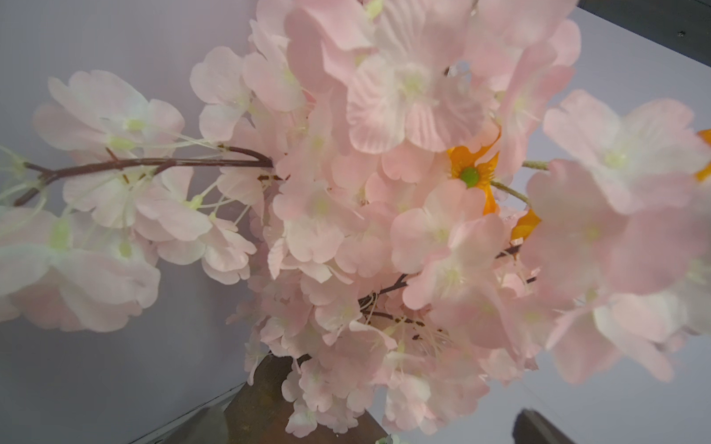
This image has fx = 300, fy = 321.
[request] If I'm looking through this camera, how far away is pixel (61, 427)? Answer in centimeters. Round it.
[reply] 30
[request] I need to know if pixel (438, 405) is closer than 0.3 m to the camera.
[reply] Yep.
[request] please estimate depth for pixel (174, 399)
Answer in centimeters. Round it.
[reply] 42
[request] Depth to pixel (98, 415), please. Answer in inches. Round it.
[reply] 13
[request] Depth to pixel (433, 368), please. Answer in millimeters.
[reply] 139
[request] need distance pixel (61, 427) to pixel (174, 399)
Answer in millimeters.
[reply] 135
